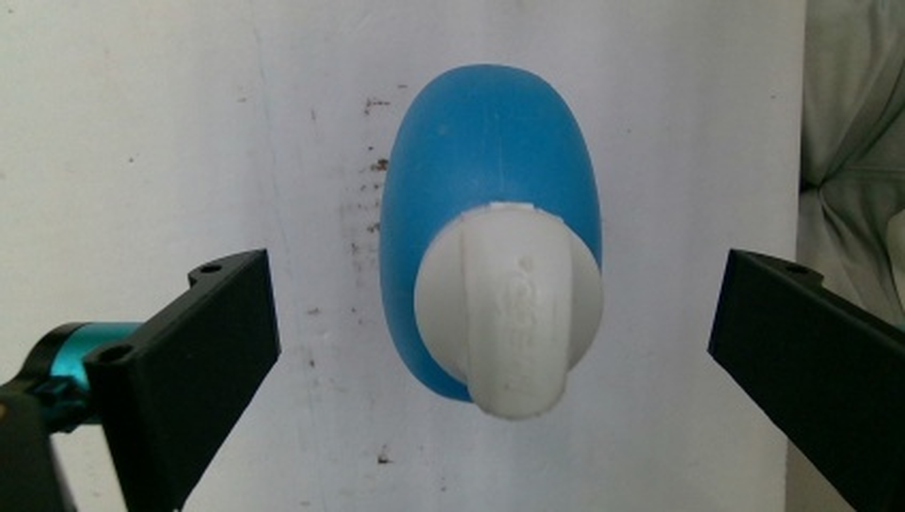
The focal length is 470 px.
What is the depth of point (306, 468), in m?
0.288
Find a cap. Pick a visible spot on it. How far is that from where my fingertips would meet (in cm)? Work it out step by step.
Where the fingertips would meet: at (491, 286), depth ≈ 11.4 cm
Cap: at (511, 321), depth ≈ 7.1 cm
Forward = object depth - fingertip depth = 7.1 - 11.4 = -4.3 cm
Right of the fingertips ≈ -0.1 cm
Down from the fingertips ≈ 0.3 cm
Straight-line distance = sqrt(forward^2 + right^2 + down^2) = sqrt((-4.3)^2 + (-0.1)^2 + 0.3^2) = 4.3 cm
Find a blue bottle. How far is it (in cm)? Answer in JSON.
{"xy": [485, 161], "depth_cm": 9.5}
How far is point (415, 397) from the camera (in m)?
0.282
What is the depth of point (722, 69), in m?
0.258
